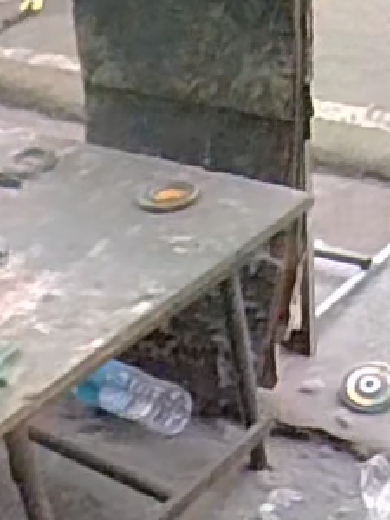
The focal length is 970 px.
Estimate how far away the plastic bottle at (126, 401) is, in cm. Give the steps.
Opposite edges: (84, 379), (190, 421)
Physical span ≈ 18.1 cm
Span in pixels = √((190 - 84)² + (421 - 379)²) = 114 px
Depth = focal length · physical span / span in pixels = 970 · 18.1 / 114 = 154.0 cm
